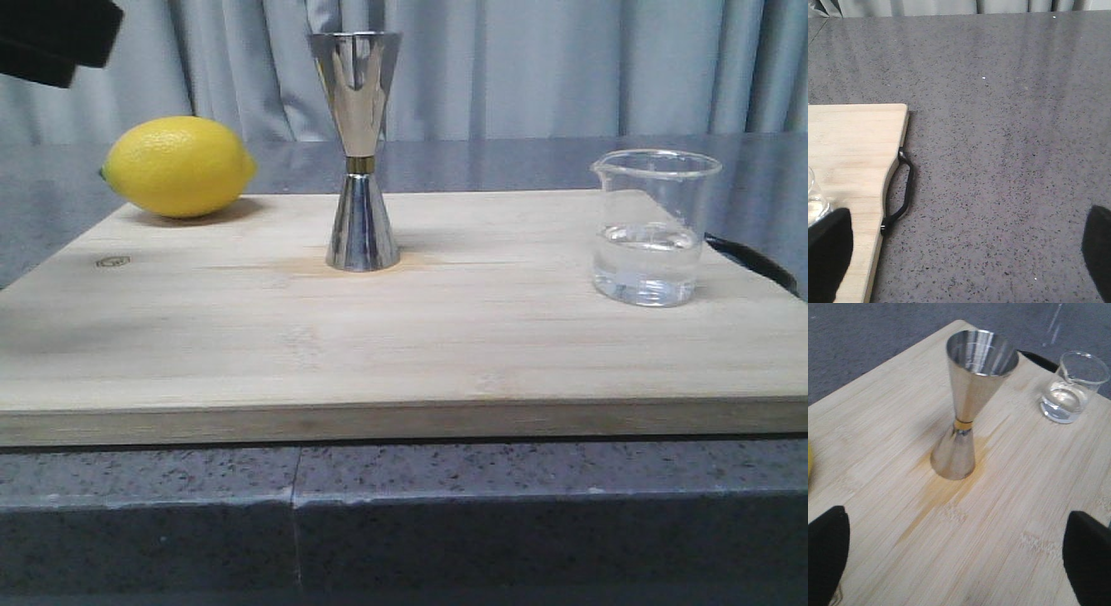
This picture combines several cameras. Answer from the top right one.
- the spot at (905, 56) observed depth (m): 0.56
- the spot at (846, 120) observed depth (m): 0.42
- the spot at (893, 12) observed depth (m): 0.68
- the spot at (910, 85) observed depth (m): 0.50
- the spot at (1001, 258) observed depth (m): 0.29
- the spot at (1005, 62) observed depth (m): 0.53
